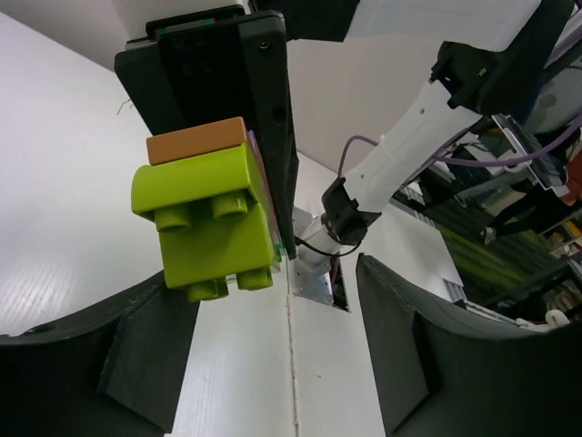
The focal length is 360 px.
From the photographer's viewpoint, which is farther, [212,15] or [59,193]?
[59,193]

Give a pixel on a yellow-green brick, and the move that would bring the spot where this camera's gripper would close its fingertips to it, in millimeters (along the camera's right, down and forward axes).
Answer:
(207, 219), offset (-18, -18, -45)

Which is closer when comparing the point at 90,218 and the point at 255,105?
the point at 255,105

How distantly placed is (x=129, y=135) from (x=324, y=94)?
396mm

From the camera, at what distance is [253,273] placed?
0.105 m

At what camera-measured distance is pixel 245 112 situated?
0.195m

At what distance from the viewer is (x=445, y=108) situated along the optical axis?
0.398 metres

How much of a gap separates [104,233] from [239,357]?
22.6 cm

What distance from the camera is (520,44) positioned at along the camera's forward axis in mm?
326

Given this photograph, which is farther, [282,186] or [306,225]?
[306,225]

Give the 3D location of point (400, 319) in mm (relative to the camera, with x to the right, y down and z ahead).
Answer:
(26, 25, 88)

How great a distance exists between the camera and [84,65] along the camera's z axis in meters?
0.592

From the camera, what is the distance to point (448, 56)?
0.386 metres

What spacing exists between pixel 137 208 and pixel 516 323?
1.144m

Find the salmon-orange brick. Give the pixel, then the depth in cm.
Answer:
(195, 140), 10.6 cm

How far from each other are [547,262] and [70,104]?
587.1 centimetres

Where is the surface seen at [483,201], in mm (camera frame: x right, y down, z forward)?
(2313, -210, 4336)

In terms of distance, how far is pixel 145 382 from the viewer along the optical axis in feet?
0.304

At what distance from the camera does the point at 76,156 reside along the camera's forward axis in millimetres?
475
